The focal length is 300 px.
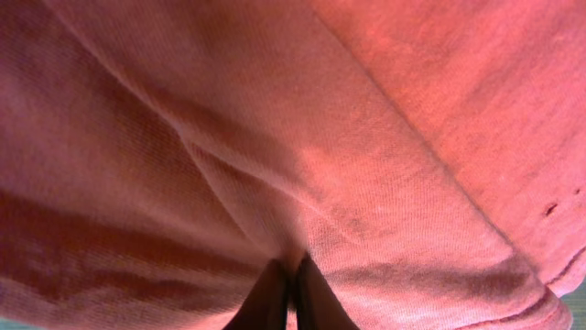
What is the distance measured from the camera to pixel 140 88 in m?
0.069

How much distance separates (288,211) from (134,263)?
4.6 centimetres

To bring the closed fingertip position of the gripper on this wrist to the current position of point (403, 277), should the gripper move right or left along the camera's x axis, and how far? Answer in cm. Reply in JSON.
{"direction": "right", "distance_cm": 4.0}

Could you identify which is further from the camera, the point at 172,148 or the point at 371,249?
the point at 371,249

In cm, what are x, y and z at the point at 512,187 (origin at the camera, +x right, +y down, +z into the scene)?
(7.6, 0.8, 10.0)

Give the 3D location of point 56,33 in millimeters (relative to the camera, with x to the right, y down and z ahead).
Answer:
(-49, -28, 62)

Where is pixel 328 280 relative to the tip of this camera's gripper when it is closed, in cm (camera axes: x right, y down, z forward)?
(1.3, 0.4, 0.5)

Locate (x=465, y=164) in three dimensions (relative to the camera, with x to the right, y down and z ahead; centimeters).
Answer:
(5.5, 0.0, 9.3)

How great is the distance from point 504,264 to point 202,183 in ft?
0.376

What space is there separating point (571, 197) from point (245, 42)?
126mm

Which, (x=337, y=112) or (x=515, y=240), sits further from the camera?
(x=515, y=240)

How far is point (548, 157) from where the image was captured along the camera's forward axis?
98 mm

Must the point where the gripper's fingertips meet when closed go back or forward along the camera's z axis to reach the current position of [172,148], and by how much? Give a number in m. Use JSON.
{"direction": "back", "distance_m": 0.018}

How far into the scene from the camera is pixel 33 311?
0.080 metres

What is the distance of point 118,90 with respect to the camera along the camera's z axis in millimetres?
69

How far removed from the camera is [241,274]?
0.091 metres

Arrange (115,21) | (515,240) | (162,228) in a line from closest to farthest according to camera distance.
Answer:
1. (115,21)
2. (162,228)
3. (515,240)

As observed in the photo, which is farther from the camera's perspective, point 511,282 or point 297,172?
point 511,282

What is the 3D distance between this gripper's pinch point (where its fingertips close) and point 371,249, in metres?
0.028

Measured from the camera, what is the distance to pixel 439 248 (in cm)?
10.3

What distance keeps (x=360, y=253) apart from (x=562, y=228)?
0.082 meters

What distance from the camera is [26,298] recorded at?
7.8 cm

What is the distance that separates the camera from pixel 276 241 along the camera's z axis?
0.088 metres

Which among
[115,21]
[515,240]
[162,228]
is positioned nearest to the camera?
[115,21]

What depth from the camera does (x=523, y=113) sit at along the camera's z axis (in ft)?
0.297

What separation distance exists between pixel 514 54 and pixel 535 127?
1.04 inches

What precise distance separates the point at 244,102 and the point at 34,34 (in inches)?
1.78
